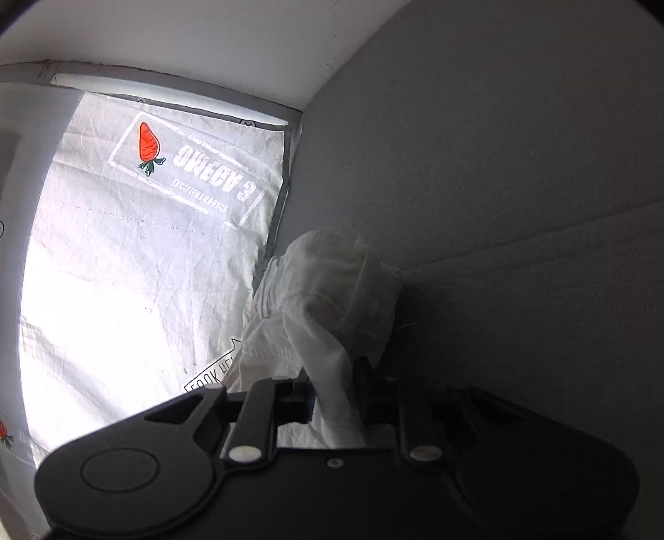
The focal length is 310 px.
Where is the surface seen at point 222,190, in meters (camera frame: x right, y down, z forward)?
(-0.162, -0.136, 0.394)

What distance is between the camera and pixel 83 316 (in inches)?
12.22

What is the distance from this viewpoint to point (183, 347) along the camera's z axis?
15.74 inches

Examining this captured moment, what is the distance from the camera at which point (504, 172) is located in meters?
0.13

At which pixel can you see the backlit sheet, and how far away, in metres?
[137,258], 0.355 metres

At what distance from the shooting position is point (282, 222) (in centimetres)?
41.1

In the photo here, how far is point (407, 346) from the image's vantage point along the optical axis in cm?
17.1

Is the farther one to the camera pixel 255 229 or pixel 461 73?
pixel 255 229

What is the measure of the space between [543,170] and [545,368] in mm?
86

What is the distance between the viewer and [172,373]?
39.0 cm

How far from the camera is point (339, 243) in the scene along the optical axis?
0.458 feet

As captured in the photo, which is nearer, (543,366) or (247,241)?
(543,366)

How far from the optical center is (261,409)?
75 millimetres

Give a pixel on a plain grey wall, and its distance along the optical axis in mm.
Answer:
(477, 145), 147 mm

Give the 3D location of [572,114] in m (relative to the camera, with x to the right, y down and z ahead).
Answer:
(0.108, -0.081, 0.095)

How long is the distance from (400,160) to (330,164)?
125 millimetres

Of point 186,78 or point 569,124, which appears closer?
point 569,124

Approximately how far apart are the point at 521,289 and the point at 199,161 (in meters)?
0.40

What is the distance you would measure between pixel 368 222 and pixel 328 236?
9.6 cm
